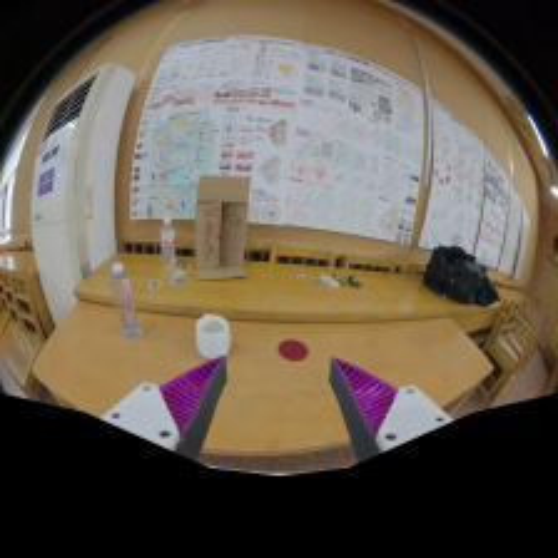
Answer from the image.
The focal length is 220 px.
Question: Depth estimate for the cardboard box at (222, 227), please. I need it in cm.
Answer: Roughly 90.6 cm

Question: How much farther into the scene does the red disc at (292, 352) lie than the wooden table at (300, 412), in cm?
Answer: Roughly 18.4 cm

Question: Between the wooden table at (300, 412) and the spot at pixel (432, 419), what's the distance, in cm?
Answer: Roughly 44.3 cm

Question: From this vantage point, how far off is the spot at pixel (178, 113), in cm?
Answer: Roughly 76.1 cm

